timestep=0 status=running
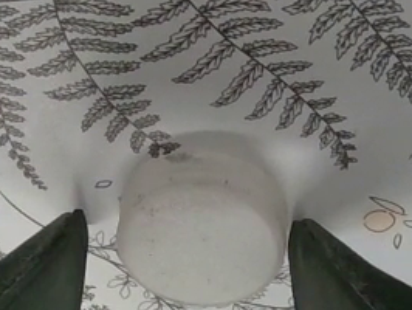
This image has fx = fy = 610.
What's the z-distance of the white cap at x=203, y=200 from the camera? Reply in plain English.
5.3 inches from the camera.

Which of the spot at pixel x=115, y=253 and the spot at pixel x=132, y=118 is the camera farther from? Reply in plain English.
It would be the spot at pixel x=115, y=253.

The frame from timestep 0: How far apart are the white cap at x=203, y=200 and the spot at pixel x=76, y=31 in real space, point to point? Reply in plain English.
Just about 1.8 inches.

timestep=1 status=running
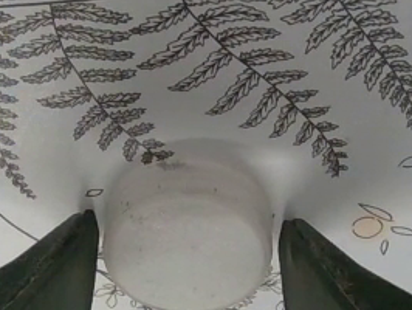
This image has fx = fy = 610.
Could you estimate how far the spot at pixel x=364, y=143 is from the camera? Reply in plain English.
The spot at pixel x=364, y=143 sits about 5.3 inches away.

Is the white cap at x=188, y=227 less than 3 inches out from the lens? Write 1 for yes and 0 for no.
0

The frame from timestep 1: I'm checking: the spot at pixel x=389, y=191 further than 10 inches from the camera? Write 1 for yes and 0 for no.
0

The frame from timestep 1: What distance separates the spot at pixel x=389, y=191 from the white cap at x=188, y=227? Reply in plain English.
Somewhere around 1.9 inches.

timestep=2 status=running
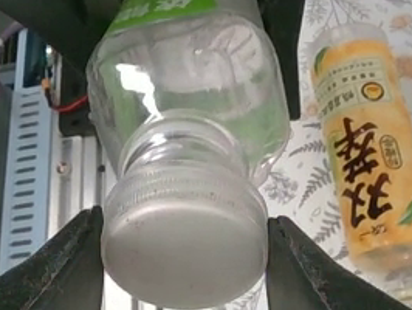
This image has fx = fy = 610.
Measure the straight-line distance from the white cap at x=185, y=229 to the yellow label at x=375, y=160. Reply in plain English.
I get 11.5 inches.

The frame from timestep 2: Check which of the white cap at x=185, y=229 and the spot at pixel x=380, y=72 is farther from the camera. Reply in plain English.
That would be the spot at pixel x=380, y=72.

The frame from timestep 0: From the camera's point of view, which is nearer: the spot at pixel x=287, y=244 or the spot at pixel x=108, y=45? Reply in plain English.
The spot at pixel x=108, y=45 is the nearer one.

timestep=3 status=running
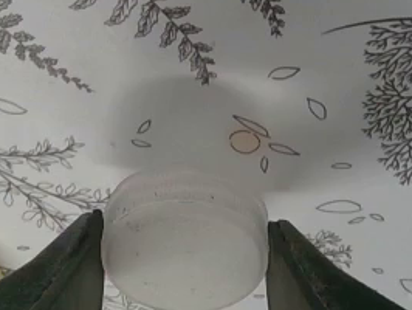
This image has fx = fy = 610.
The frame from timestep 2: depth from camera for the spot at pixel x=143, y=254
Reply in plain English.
The spot at pixel x=143, y=254 sits about 5.4 inches away.

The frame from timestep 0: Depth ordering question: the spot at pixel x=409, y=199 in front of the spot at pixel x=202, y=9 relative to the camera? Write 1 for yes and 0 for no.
0

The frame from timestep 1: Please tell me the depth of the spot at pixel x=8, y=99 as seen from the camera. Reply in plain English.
Depth: 5.0 inches.

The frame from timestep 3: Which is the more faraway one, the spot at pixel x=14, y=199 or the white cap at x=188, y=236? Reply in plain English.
The spot at pixel x=14, y=199, it's more distant.

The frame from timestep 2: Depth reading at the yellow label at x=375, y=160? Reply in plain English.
Its depth is about 15.8 inches.

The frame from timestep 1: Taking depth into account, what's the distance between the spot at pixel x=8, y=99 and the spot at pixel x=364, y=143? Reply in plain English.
Roughly 3.1 inches in a straight line.

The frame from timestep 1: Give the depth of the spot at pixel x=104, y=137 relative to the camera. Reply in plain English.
Around 5.3 inches.

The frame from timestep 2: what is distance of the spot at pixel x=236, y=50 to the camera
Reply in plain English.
Somewhere near 6.9 inches.

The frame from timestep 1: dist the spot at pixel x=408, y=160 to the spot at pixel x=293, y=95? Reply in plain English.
I'd say 1.3 inches.

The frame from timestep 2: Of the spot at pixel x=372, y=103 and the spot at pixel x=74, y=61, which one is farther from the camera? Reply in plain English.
The spot at pixel x=372, y=103 lies farther out.

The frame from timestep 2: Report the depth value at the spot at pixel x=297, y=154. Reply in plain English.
Close to 18.9 inches.

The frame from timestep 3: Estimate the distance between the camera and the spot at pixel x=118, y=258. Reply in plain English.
That's 5.4 inches.

